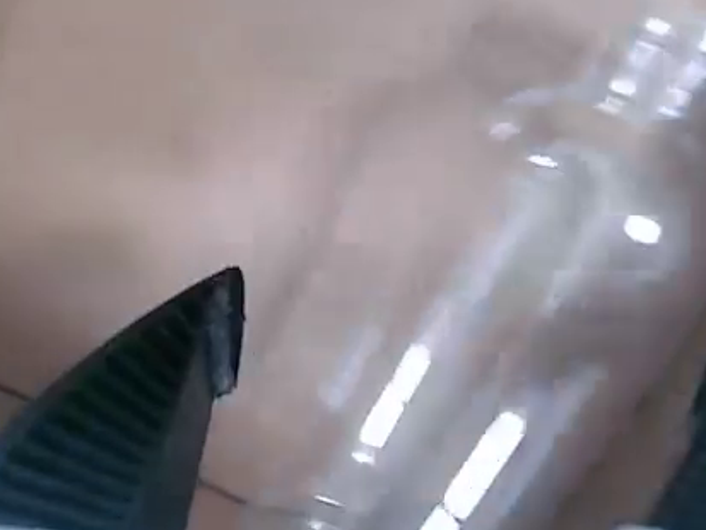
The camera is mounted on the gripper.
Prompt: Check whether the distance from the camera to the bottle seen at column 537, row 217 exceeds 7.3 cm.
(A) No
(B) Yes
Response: B

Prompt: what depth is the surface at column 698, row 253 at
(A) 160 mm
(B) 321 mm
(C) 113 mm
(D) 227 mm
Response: A

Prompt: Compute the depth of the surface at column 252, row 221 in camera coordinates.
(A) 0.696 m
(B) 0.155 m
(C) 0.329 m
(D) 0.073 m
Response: B

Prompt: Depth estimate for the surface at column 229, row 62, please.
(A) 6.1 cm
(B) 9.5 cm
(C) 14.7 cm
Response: C

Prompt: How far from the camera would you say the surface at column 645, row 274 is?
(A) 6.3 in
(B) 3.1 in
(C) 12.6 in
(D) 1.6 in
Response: A

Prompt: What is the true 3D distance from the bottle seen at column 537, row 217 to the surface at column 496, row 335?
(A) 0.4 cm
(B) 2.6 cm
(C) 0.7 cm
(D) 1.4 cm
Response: B

